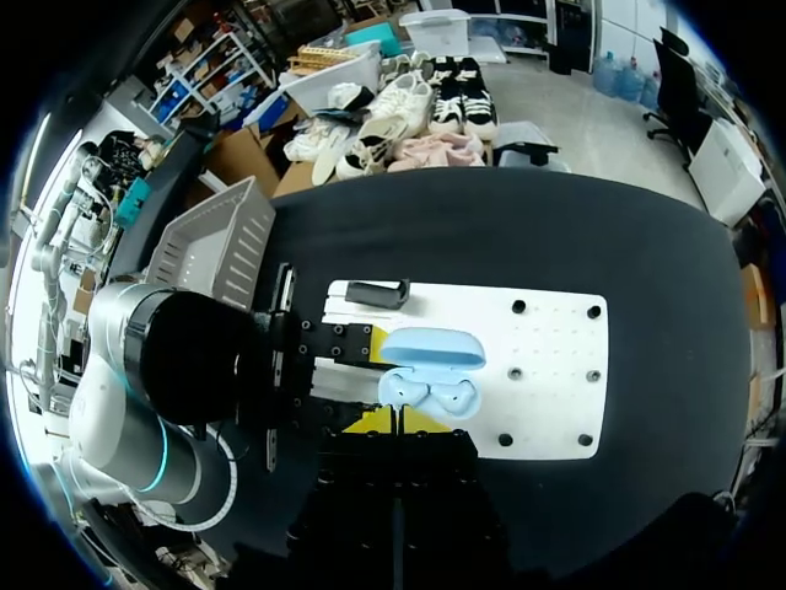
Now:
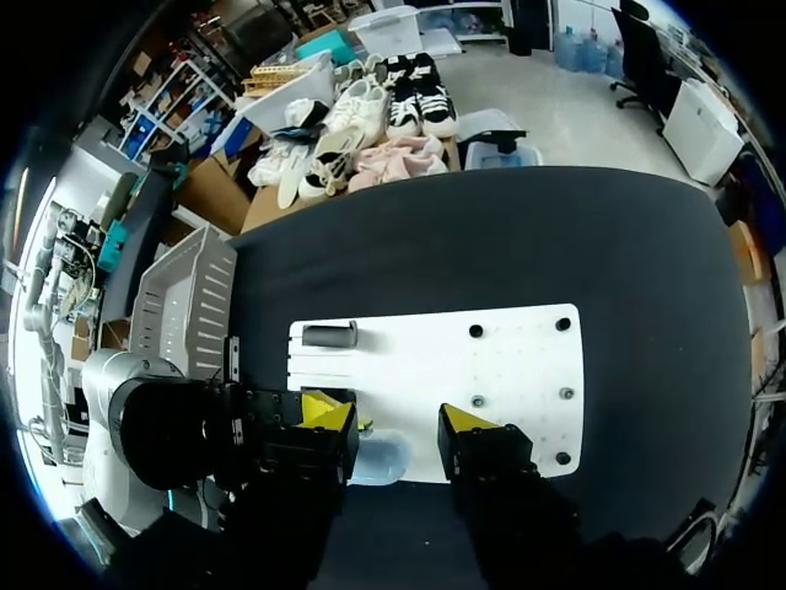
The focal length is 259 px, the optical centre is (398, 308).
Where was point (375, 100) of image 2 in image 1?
[420, 94]
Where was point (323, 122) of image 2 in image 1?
[368, 108]
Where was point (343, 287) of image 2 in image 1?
[389, 252]
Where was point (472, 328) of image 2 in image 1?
[515, 303]
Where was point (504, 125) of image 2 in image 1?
[537, 139]
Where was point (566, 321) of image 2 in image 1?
[597, 309]
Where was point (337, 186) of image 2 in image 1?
[375, 170]
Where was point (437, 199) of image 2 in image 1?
[487, 187]
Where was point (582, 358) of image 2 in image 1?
[608, 347]
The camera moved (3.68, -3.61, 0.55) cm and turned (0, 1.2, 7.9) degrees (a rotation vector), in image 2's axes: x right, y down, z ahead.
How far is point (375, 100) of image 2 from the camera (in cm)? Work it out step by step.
Same point in image 1: (420, 94)
Lens distortion: too large to triangulate
Estimated depth ≈ 62.0 cm
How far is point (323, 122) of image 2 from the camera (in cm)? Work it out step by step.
Same point in image 1: (368, 108)
Lens distortion: too large to triangulate
Estimated depth ≈ 63.4 cm
